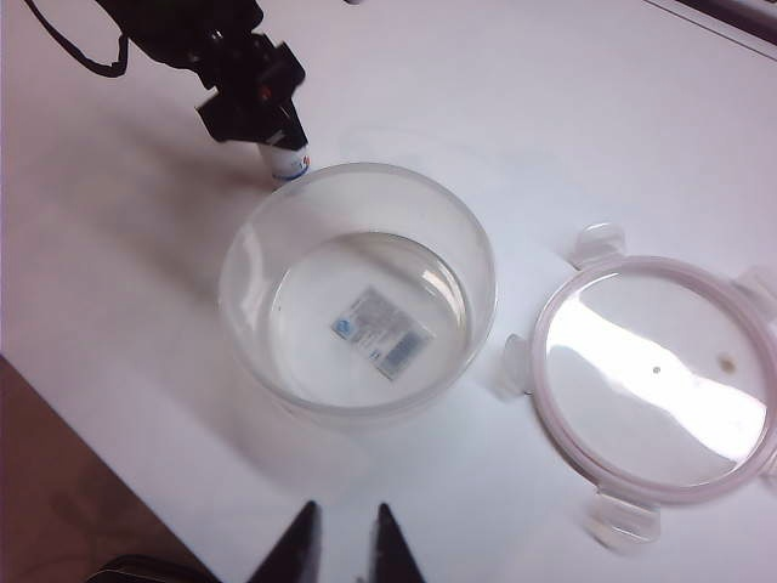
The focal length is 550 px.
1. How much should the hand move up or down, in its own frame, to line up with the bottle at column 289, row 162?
45 mm down
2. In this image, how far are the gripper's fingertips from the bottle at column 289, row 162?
325 mm
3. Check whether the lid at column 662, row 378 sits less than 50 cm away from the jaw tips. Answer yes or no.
yes
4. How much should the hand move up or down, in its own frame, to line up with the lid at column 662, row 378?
145 mm down
